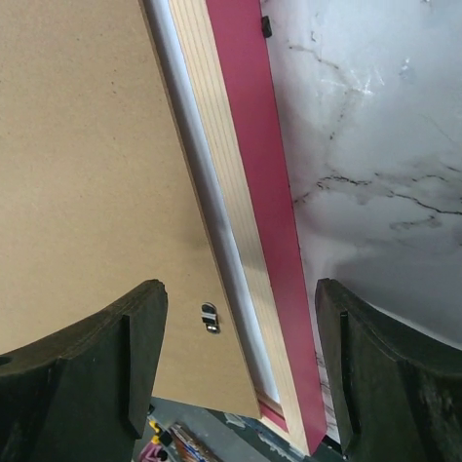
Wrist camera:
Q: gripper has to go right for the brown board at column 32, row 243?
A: no
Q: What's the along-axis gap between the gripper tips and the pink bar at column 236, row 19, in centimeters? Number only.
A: 2.7
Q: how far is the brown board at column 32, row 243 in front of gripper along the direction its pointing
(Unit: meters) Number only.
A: 0.070
